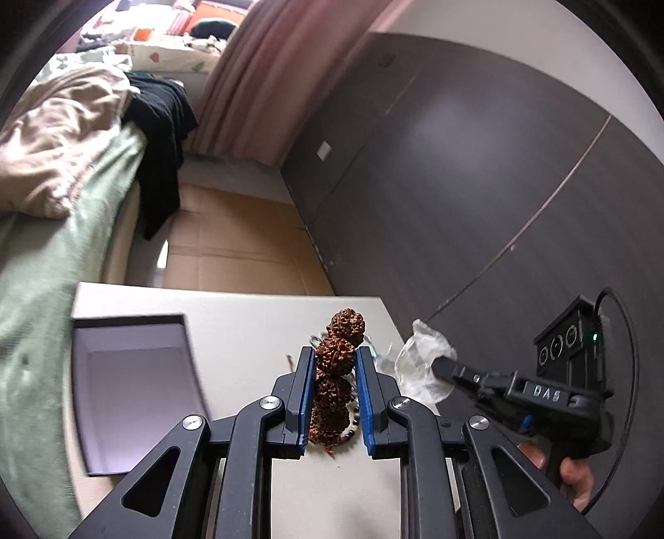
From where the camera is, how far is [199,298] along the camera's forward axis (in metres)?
0.256

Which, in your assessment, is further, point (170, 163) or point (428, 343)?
point (170, 163)

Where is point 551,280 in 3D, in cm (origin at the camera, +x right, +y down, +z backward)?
(51.9, -1.7, -44.7)

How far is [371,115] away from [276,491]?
124.4 cm

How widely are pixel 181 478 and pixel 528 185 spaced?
76.9 centimetres

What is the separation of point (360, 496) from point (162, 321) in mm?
249

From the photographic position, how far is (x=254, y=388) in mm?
228

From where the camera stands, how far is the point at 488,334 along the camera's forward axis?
1.893 feet

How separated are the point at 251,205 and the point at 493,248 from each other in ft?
3.583

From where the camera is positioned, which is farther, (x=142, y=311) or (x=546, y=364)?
(x=142, y=311)

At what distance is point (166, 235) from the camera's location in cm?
80.2

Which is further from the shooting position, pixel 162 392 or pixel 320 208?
pixel 320 208

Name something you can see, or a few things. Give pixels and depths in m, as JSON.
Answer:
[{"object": "white table", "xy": [248, 324], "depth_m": 0.272}]

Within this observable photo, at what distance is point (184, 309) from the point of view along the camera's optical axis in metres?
0.237

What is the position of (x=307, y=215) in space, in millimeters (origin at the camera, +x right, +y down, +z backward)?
(-141, -382, -1301)

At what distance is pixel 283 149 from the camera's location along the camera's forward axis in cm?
145.0

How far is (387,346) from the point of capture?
36.3cm

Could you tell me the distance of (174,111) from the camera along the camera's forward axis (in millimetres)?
626
